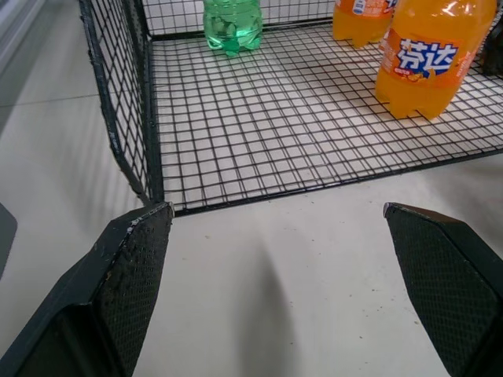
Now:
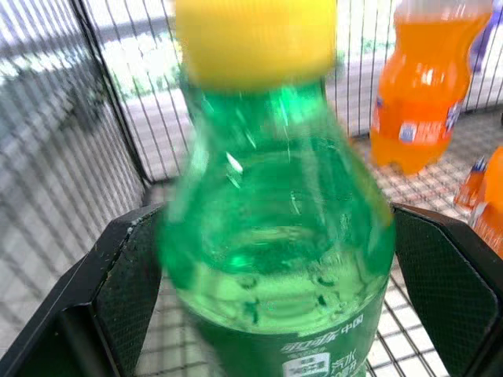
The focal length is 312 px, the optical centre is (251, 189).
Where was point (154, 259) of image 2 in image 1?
on the gripper
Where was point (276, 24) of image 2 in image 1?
out of view
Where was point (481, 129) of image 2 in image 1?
hidden
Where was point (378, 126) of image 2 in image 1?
[339, 1]
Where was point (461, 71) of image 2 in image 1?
out of view
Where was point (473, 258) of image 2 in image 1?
on the gripper
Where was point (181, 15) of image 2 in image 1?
out of view
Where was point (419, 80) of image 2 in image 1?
out of view
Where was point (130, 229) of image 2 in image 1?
on the gripper
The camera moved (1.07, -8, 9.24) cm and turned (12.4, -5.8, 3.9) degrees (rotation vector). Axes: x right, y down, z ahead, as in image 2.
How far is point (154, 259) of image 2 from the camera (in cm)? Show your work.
Match in image 1: it moves with the camera, so can't triangulate
Depth by eye ≈ 8.2 cm
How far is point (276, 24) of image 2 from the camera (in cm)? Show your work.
Match in image 1: out of view, so can't triangulate
Depth by eye ≈ 5.6 cm
